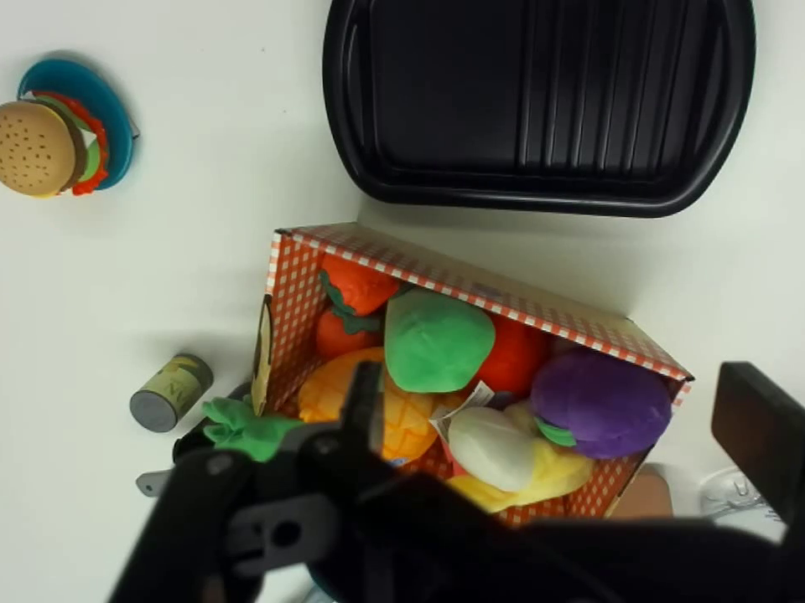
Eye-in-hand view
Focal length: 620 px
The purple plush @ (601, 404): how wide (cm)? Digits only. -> 8.2
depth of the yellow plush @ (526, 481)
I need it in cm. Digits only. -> 38.6
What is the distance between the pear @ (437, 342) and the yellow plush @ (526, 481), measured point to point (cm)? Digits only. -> 11.0
